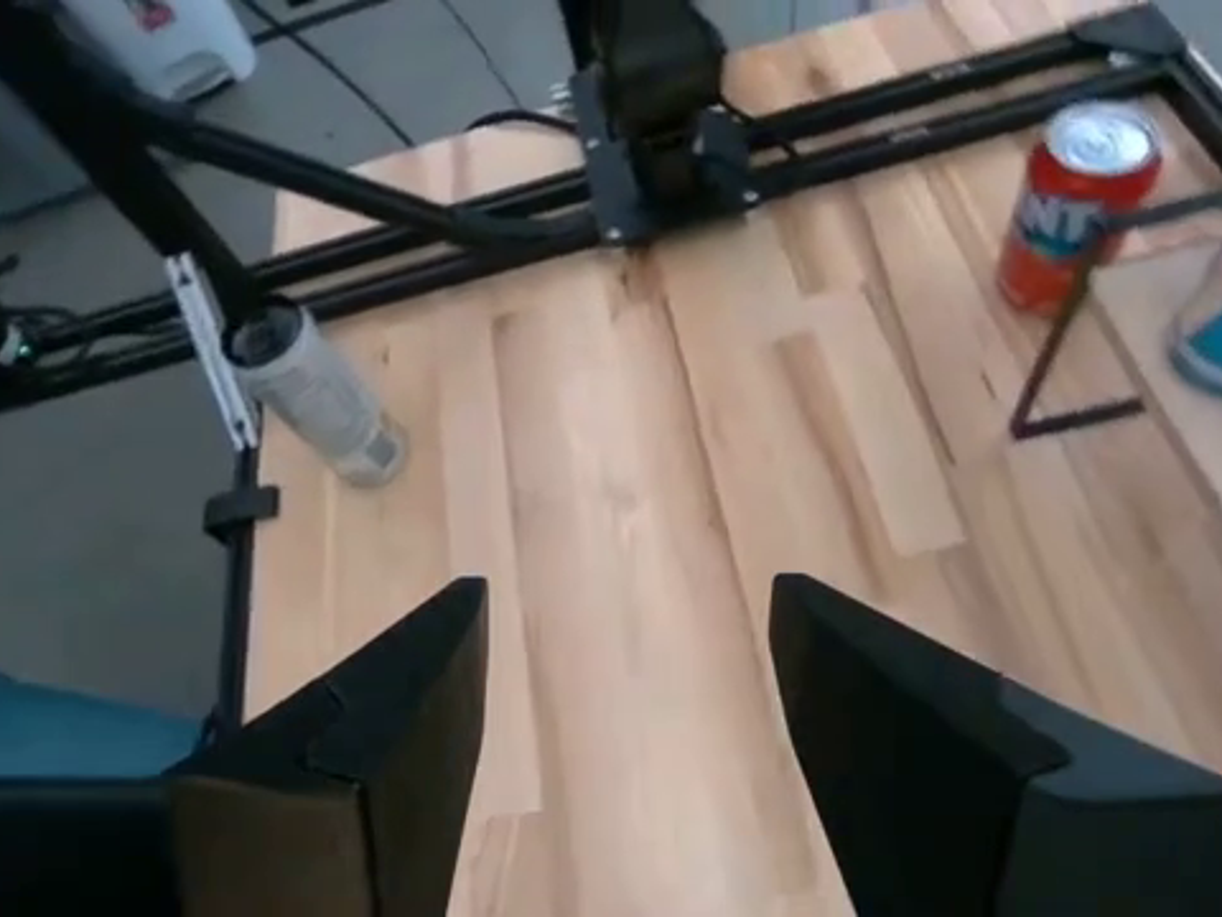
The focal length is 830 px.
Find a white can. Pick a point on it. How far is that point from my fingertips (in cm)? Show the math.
Where the fingertips would meet: at (640, 604), depth ≈ 10.9 cm
White can: at (299, 378), depth ≈ 48.9 cm
Forward = object depth - fingertip depth = 48.9 - 10.9 = 38.0 cm
Right of the fingertips ≈ -16.5 cm
Down from the fingertips ≈ -7.0 cm
Distance = √(forward² + right² + down²) = √(38.0² + (-16.5)² + (-7.0)²) = 42.0 cm
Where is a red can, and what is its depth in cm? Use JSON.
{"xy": [1095, 154], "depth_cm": 44.2}
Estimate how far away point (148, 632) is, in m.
1.56
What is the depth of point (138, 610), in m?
1.59
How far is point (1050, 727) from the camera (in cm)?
6.5
